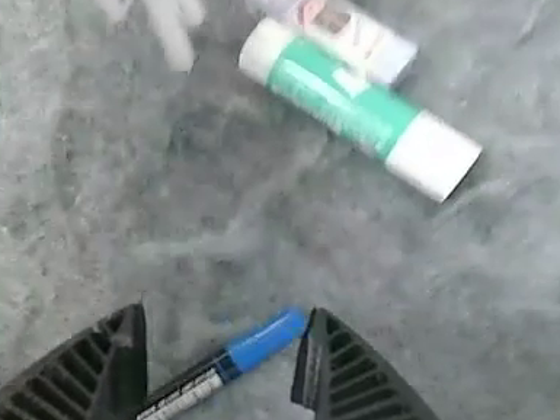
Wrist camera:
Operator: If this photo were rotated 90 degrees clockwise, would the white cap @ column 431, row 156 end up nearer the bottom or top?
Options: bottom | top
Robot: bottom
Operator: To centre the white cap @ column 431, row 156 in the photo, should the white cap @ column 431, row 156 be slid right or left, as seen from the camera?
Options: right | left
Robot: left
